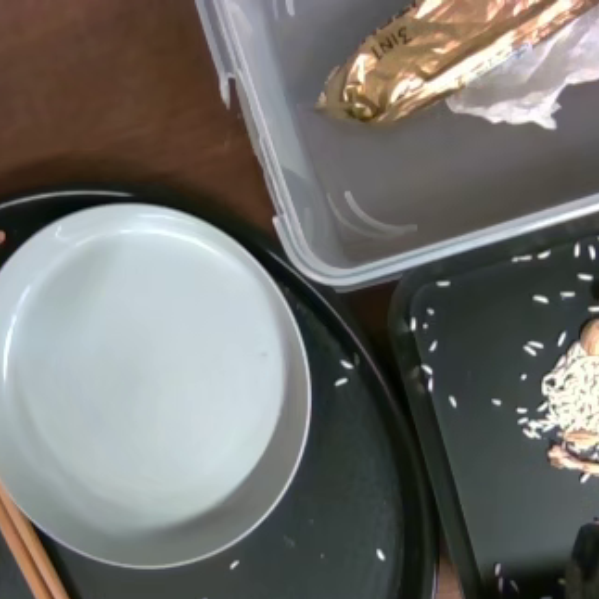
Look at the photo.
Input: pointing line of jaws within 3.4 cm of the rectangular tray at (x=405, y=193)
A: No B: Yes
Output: A: No
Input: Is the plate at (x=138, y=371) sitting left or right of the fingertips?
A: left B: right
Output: A: left
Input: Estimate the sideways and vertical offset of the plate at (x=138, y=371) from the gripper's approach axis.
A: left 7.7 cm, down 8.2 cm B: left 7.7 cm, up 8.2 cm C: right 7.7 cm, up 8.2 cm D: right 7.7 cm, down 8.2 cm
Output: A: left 7.7 cm, down 8.2 cm
